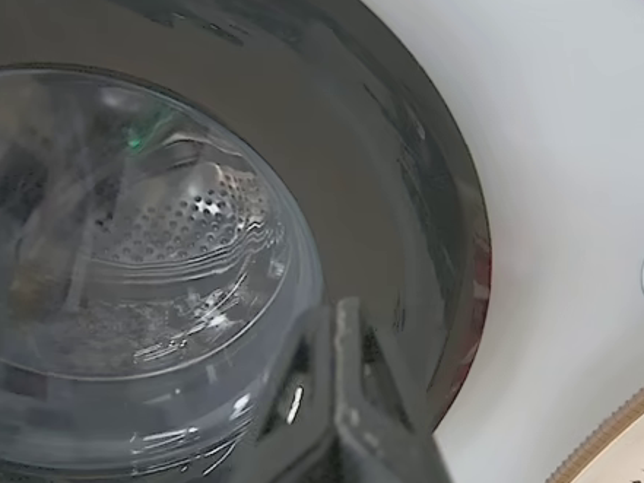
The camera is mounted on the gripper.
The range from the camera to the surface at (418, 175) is 0.369 metres.
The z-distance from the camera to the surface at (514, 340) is 0.480 metres.
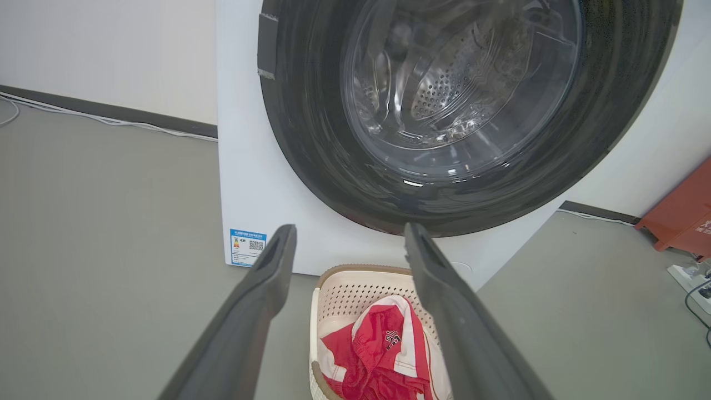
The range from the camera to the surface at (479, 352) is 0.060 metres.
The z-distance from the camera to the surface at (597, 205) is 1.116 metres.
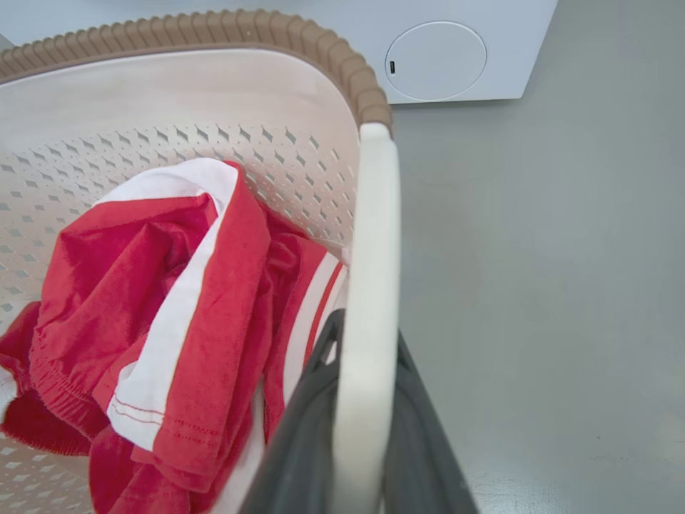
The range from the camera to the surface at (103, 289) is 0.177 metres.
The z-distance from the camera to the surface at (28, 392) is 0.192 metres.
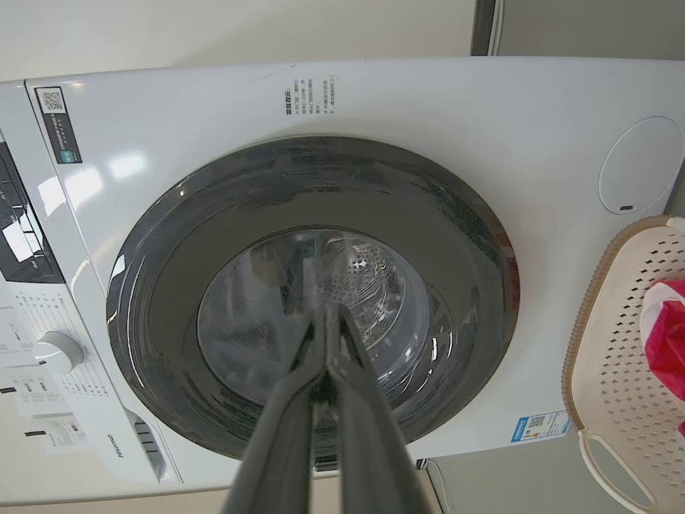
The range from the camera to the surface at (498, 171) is 0.390 metres.
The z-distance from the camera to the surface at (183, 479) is 0.561 metres.
